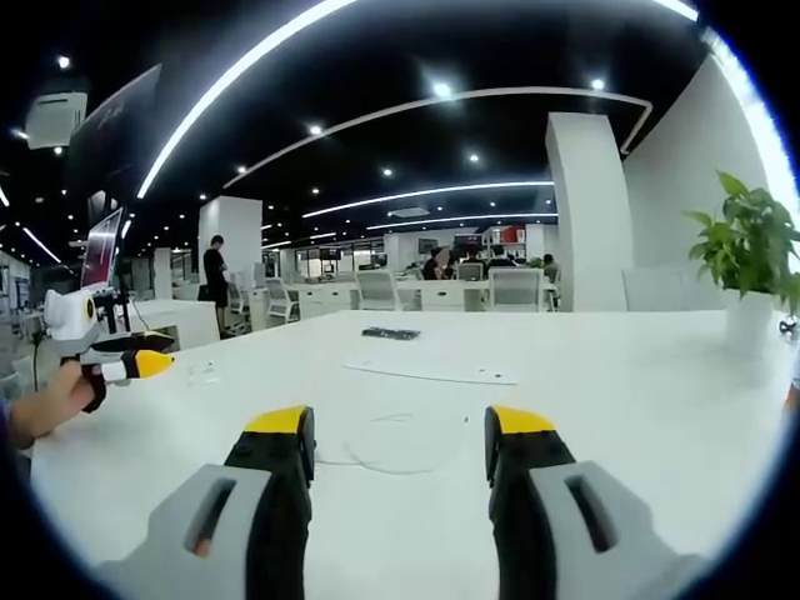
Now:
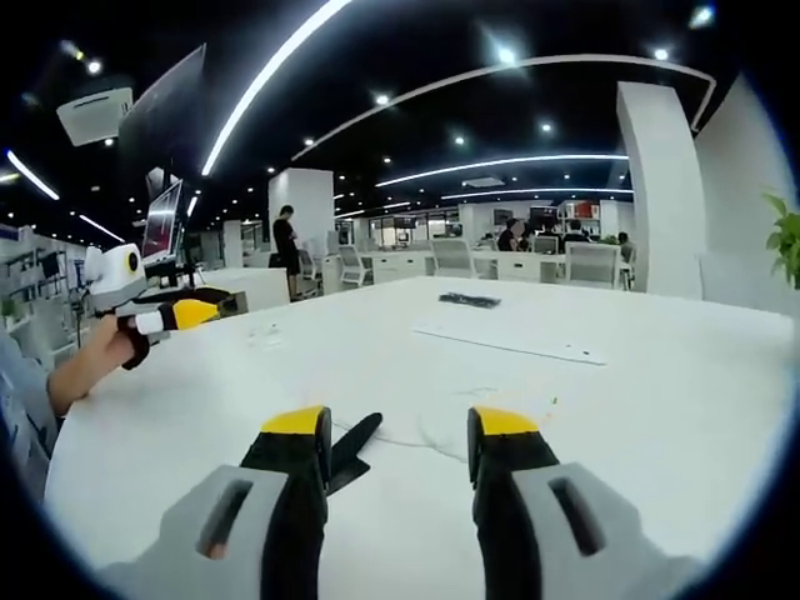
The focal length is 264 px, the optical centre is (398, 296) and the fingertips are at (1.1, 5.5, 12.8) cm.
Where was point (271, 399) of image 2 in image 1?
[213, 433]
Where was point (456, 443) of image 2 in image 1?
[383, 460]
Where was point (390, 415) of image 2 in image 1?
[323, 441]
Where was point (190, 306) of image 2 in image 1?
[149, 357]
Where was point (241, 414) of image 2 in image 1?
[188, 446]
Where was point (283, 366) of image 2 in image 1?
[223, 404]
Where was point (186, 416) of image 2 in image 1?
[144, 452]
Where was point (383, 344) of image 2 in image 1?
[311, 380]
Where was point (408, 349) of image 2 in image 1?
[334, 383]
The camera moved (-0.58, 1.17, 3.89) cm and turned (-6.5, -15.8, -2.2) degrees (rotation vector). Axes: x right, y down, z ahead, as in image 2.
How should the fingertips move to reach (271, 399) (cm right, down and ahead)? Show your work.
Match in image 1: (213, 433)
Lens distortion: too large to triangulate
Depth by eye ~ 23.6 cm
Right of the camera ~ -13.1 cm
Down from the camera ~ 10.7 cm
Offset = (right, down, depth) - fingertips = (-13.1, 10.7, 23.6) - (1.1, 5.5, 12.8) = (-14.2, 5.2, 10.8) cm
Would the fingertips close on that exact spot? no
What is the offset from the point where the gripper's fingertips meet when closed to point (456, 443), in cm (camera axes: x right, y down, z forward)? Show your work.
Match in image 1: (383, 460)
Lens distortion: too large to triangulate
Depth by eye ~ 17.3 cm
Right of the camera ~ 4.4 cm
Down from the camera ~ 11.0 cm
Offset = (right, down, depth) - fingertips = (4.4, 11.0, 17.3) - (1.1, 5.5, 12.8) = (3.3, 5.5, 4.5) cm
Would the fingertips close on that exact spot? no
